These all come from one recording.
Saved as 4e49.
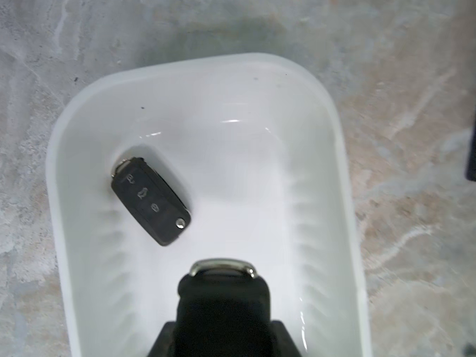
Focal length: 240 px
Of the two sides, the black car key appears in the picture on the left.
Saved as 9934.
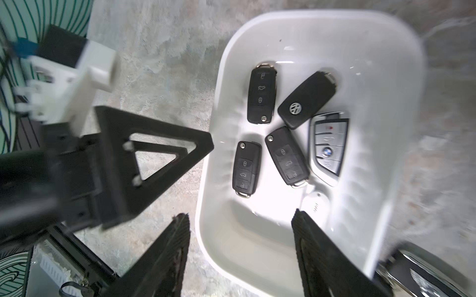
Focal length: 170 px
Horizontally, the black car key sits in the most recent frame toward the right.
